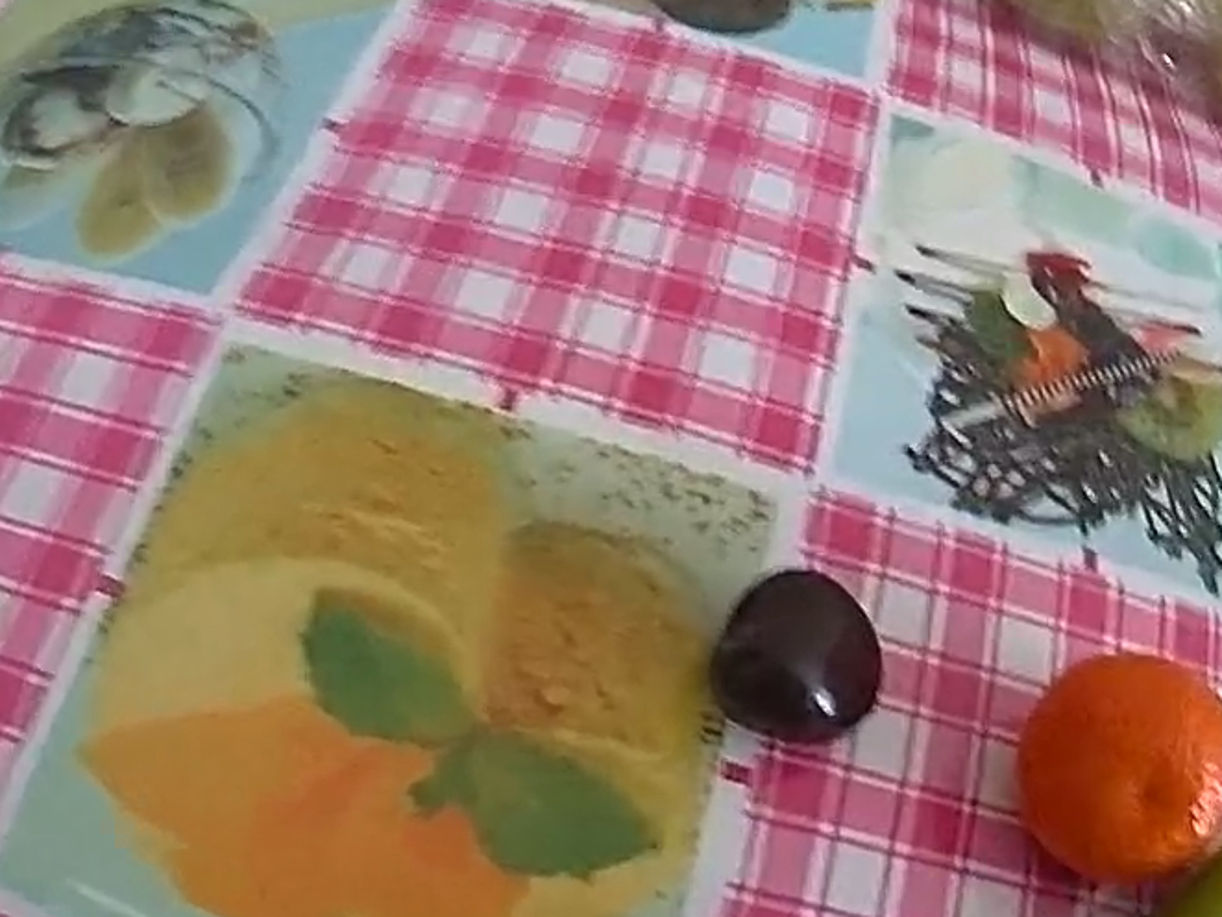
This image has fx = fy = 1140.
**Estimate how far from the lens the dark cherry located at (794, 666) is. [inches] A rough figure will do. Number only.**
7

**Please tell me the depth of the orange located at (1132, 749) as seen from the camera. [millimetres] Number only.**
172

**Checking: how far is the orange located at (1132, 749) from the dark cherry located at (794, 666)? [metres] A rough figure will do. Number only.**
0.06

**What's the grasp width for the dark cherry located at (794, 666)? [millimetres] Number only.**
29

